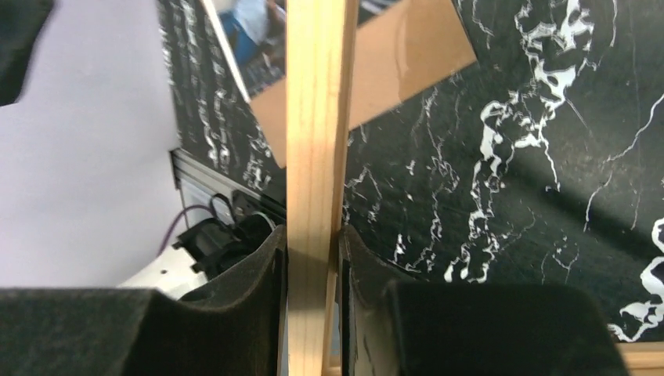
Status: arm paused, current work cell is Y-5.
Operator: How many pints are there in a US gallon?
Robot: There are eight pints in a US gallon.
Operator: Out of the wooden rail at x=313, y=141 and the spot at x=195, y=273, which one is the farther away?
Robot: spot at x=195, y=273
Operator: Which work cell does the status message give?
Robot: Work cell Y-5
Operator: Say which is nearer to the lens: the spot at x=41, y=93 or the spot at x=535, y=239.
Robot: spot at x=535, y=239
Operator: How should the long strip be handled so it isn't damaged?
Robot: Grip it firmly but gently, and avoid bending it
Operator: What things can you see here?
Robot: Wooden strips, black gripper fingers, a veined dark surface, a flat brown piece, cables
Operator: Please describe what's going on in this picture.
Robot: Black gripper fingers are around a long strip of pale wood above a dark surface with white marble-like veins. Behind the strip lies a flat brown piece beside something with a picture on it. A pale area, some cables and a white object are at the left.
